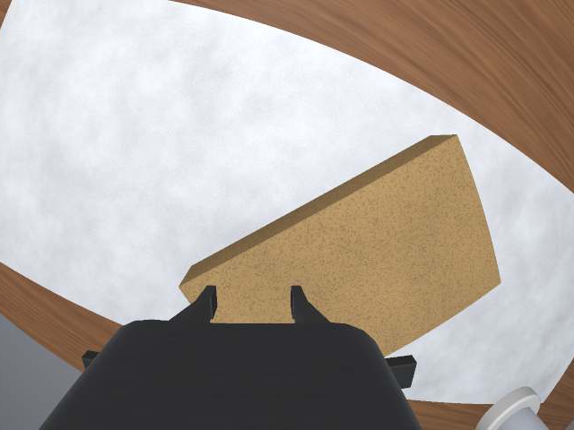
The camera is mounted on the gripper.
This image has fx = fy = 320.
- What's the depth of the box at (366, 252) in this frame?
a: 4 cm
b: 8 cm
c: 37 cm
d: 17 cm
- d
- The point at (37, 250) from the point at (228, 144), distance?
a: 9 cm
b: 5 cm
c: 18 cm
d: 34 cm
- c
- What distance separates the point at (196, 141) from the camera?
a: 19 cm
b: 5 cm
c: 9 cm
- a
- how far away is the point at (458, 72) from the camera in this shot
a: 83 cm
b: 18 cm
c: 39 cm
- b
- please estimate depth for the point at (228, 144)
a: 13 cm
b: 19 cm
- b
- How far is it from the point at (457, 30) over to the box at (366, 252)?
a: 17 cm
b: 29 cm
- a
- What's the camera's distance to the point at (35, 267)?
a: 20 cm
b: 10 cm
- a
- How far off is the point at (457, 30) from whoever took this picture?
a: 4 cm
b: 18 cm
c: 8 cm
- b
